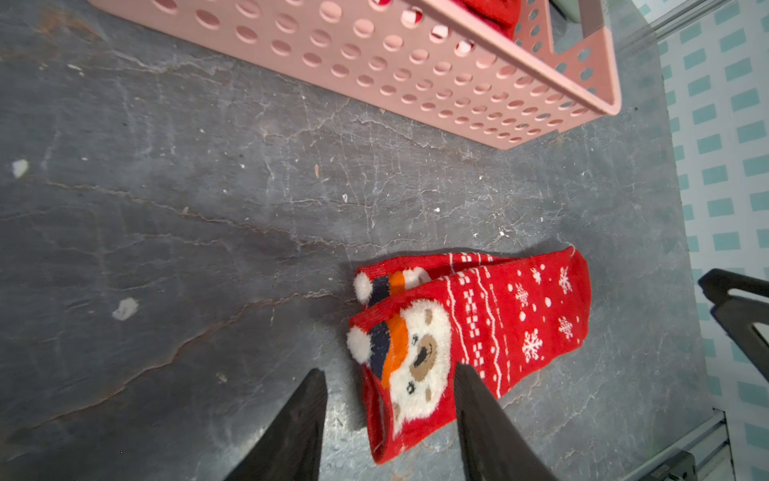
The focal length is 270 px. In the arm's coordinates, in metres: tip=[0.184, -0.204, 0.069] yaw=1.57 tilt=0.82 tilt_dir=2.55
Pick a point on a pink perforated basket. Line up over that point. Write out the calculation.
Pink perforated basket: pixel (417, 59)
Going straight down, the gripper lands at: (332, 352)
Gap right in the image ≈ 0.021 m
Gap up in the image ≈ 0.137 m
Image right, in the arm's axes = (cos(yaw), sin(yaw)) = (cos(1.57), sin(1.57)) = (0.001, 1.000)
Image up, in the arm's axes = (-sin(yaw), cos(yaw)) = (-1.000, 0.001)
Move = gap right * image right + gap up * image up = 0.021 * (0.001, 1.000) + 0.137 * (-1.000, 0.001) = (-0.137, 0.021) m
Target = tip + move = (0.184, -0.204) + (-0.137, 0.021) = (0.047, -0.183) m
Distance to move = sqrt((-0.137)^2 + 0.021^2) = 0.139 m
Lined up before moving (within 0.02 m)? 0.139 >= 0.02, so no
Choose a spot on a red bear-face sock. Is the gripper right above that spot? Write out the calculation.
Red bear-face sock: pixel (500, 316)
Going straight down, the gripper lands at: (332, 352)
Gap right in the image ≈ 0.120 m
Gap up in the image ≈ 0.012 m
Image right, in the arm's axes = (cos(yaw), sin(yaw)) = (cos(1.57), sin(1.57)) = (0.001, 1.000)
Image up, in the arm's axes = (-sin(yaw), cos(yaw)) = (-1.000, 0.001)
Move = gap right * image right + gap up * image up = 0.120 * (0.001, 1.000) + 0.012 * (-1.000, 0.001) = (-0.012, 0.120) m
Target = tip + move = (0.184, -0.204) + (-0.012, 0.120) = (0.172, -0.084) m
Distance to move = sqrt((-0.012)^2 + 0.120^2) = 0.121 m
Lined up (within 0.02 m)? 0.121 >= 0.02, so no
